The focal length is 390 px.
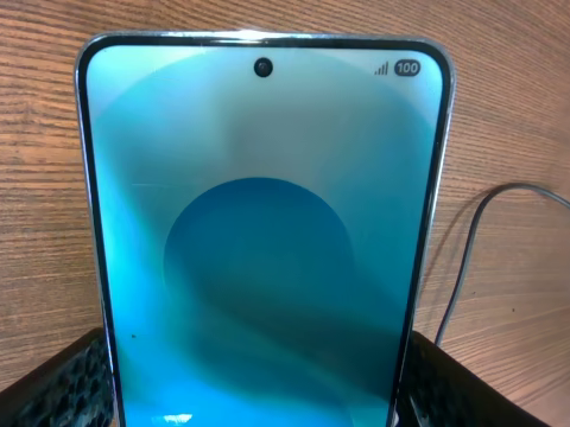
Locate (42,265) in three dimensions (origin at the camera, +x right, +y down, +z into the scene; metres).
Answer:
(-0.086, 0.018, 0.129)

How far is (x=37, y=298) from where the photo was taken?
5.18 inches

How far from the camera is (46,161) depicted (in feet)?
0.40

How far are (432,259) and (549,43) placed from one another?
0.531ft

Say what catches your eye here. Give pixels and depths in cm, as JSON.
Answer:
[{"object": "phone", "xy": [261, 225], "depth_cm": 7.8}]

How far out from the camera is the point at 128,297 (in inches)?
3.12

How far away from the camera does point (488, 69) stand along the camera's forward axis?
0.24m

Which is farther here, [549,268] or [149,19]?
[549,268]

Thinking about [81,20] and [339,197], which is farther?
[81,20]

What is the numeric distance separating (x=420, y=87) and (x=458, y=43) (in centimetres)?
17.5

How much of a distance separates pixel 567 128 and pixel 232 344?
0.34 meters

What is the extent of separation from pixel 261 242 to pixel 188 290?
0.02 meters

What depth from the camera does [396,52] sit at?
7.1cm

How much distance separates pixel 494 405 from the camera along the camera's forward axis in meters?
0.06

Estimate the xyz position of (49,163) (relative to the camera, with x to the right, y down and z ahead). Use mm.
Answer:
(-78, -17, 122)

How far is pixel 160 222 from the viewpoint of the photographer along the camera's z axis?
76 millimetres

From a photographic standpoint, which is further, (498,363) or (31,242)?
(498,363)

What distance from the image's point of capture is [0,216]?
0.12 metres
